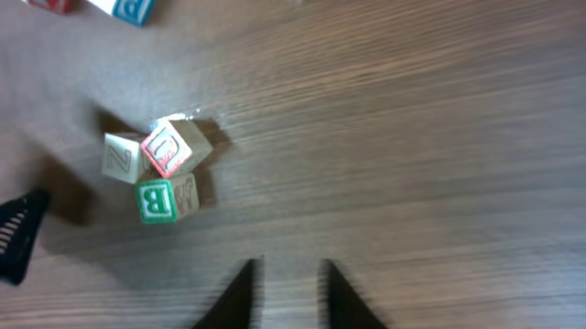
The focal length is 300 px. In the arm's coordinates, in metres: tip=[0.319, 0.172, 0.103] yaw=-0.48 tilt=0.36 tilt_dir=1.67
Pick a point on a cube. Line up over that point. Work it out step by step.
Cube: pixel (168, 199)
Spot straight below the gripper: (324, 193)
Error right in the image: about -0.104 m
Error up in the image: about -0.004 m
Image right, in the arm's axes = (cos(yaw), sin(yaw)) = (cos(-0.48), sin(-0.48)) = (0.887, -0.462)
Image up, in the arm's axes = (-sin(yaw), cos(yaw)) = (0.462, 0.887)
Move = error right * image right + error up * image up = -0.104 * (0.887, -0.462) + (-0.004) * (0.462, 0.887) = (-0.094, 0.044) m
New position = tip + move = (0.319, 0.172) + (-0.094, 0.044) = (0.225, 0.216) m
Distance to move = sqrt((-0.094)^2 + 0.044^2) = 0.104 m
Lined up before moving (within 0.02 m)? 0.104 >= 0.02, so no
